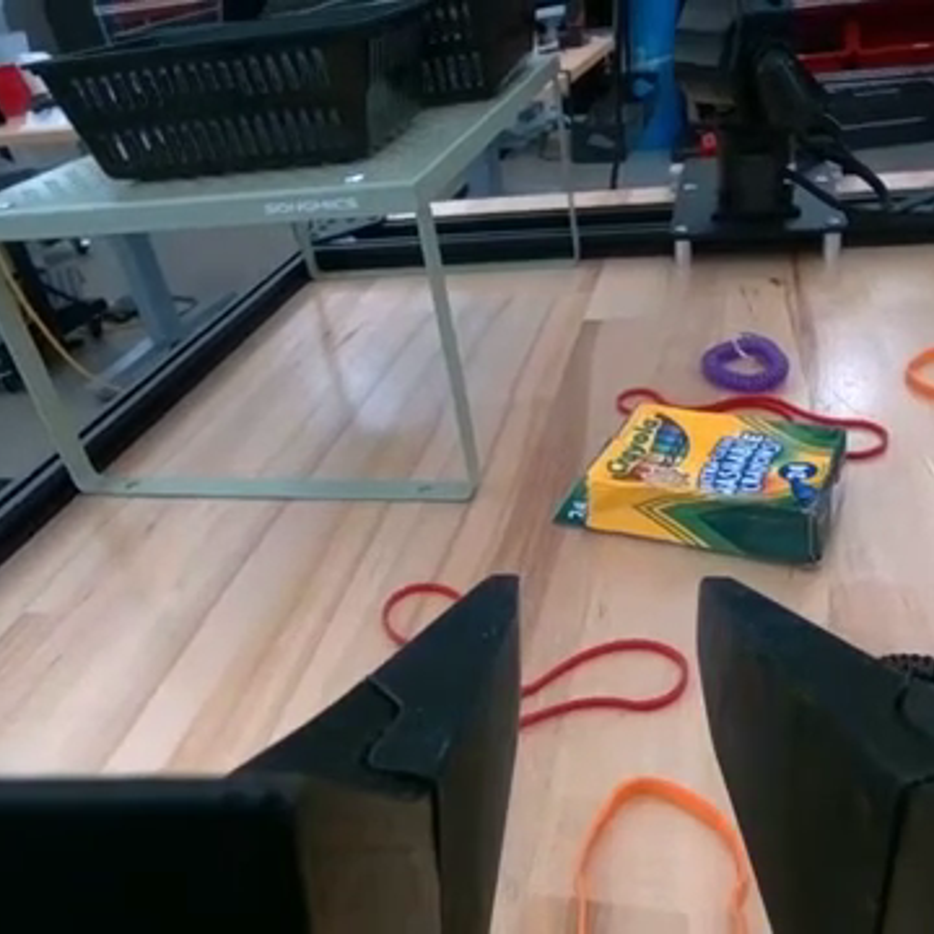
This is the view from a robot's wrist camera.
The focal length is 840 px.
For the gripper to line itself up with the black basket at (284,92), does it need to move left or right? -> Left.
Direction in the image for moving the black basket at (284,92) to the purple coil? Answer up or down. -> Down.
With a reach of 20 inches from the fingertips, would the gripper be unable to touch the yellow-green crayon box at (712,481) without moving the arm? Reply YES or NO. -> NO.
On the screen, to get to the yellow-green crayon box at (712,481), which vertical direction does the grey-green stand at (71,203) need to take? -> Down.
Is the grey-green stand at (71,203) over to the right of my hand? Reply YES or NO. -> NO.
which direction should the gripper slide sideways so it gets closer to the purple coil? -> Right.
Would the fingertips undershoot the level of the purple coil were the gripper moved 26 inches forward along its axis? Reply YES or NO. -> NO.
